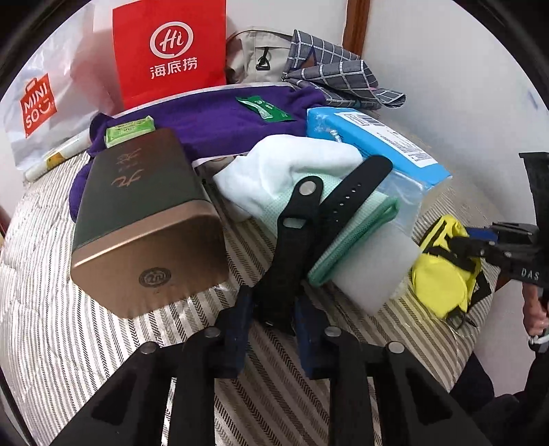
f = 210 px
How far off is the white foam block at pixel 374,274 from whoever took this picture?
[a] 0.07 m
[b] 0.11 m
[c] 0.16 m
b
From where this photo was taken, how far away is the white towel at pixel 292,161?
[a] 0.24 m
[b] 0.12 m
b
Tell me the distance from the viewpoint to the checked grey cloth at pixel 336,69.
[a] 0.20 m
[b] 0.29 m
b
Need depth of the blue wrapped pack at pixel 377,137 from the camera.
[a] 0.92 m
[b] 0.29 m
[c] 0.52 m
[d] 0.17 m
d
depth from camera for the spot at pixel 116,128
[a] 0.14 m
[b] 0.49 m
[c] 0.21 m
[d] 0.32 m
c
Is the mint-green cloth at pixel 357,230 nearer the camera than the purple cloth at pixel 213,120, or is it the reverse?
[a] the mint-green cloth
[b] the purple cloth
a
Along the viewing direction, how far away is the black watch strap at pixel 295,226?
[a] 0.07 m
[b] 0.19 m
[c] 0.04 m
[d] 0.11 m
d
